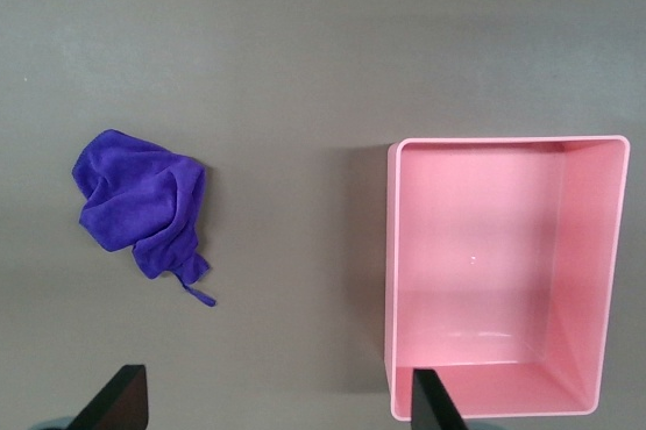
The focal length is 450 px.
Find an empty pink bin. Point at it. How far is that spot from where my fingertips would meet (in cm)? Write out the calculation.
Where the fingertips would meet: pixel (284, 377), depth ≈ 16.4 cm
Empty pink bin: pixel (390, 259), depth ≈ 52.6 cm
Ahead = object depth − fingertip depth = 52.6 − 16.4 = 36.2 cm
Right of the fingertips ≈ 10.0 cm
Down from the fingertips ≈ -0.6 cm
Total distance = √(ahead² + right² + down²) = √(36.2² + 10.0² + (-0.6)²) = 37.6 cm
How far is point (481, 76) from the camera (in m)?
0.536
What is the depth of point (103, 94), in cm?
53.3
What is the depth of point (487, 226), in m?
0.571
